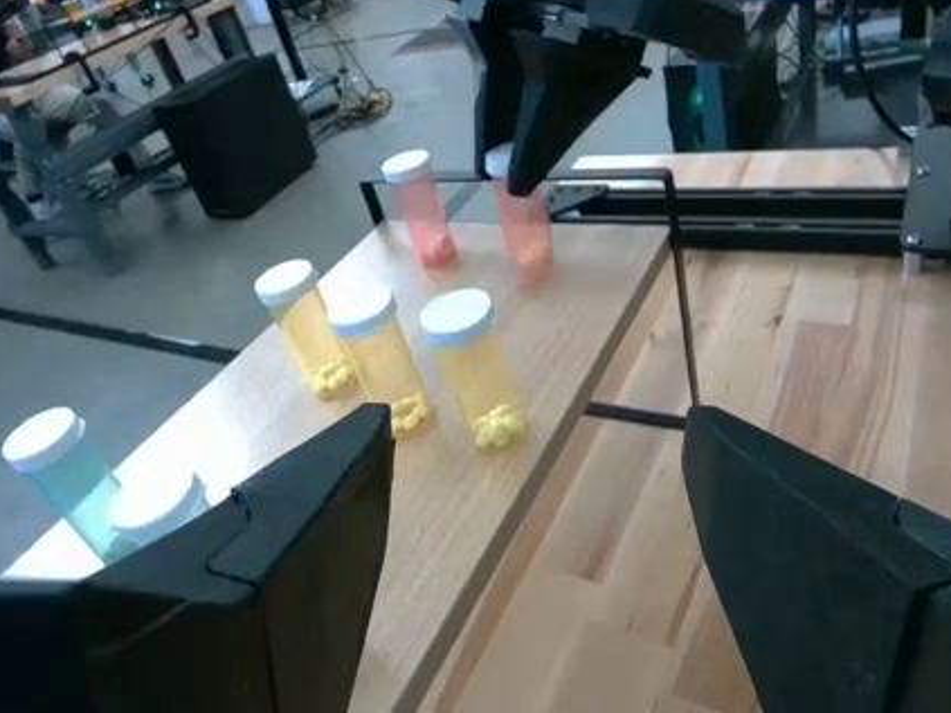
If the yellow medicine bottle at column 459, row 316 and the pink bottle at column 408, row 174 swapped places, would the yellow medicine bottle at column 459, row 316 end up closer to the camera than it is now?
no
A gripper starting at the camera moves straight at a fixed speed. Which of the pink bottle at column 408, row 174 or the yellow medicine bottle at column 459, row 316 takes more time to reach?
the pink bottle
